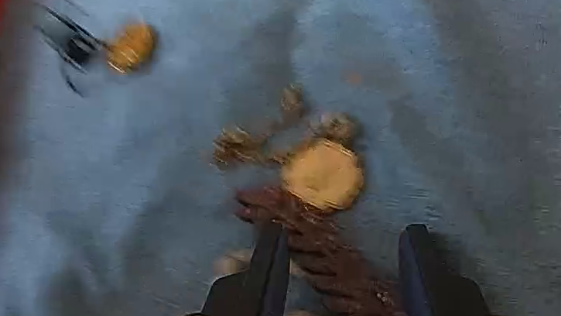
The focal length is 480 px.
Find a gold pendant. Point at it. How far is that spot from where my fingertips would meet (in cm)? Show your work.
Where the fingertips would meet: at (344, 245), depth ≈ 12.9 cm
Gold pendant: at (320, 172), depth ≈ 14.5 cm
Ahead = object depth - fingertip depth = 14.5 - 12.9 = 1.6 cm
Right of the fingertips ≈ -0.7 cm
Down from the fingertips ≈ -1.9 cm
Total distance = √(ahead² + right² + down²) = √(1.6² + (-0.7)² + (-1.9)²) = 2.6 cm
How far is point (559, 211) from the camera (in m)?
0.122
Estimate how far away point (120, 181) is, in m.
0.159
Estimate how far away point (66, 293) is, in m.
0.139
